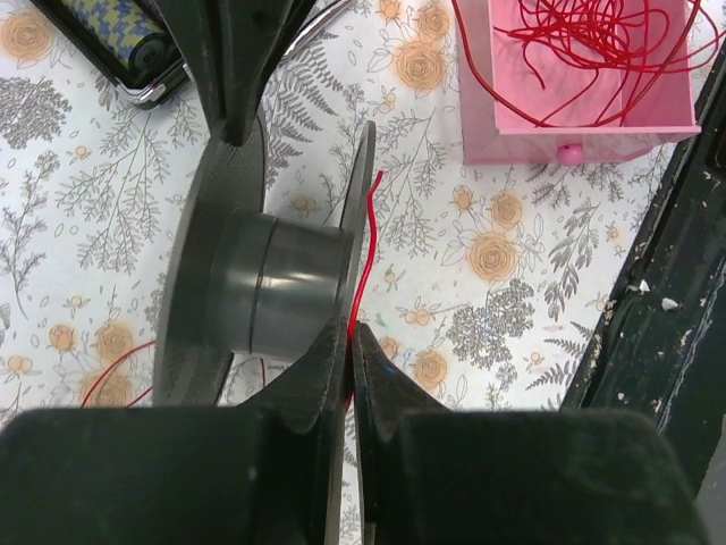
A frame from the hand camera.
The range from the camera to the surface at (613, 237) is 0.38 m.
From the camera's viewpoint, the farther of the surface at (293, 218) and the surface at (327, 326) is the surface at (293, 218).
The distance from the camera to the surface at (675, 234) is 0.39 m.
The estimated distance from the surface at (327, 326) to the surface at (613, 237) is 0.34 m.
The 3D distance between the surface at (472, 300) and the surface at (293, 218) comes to 0.16 m.
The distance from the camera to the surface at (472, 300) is 0.37 m.
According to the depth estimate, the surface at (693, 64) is 0.40 m from the camera.
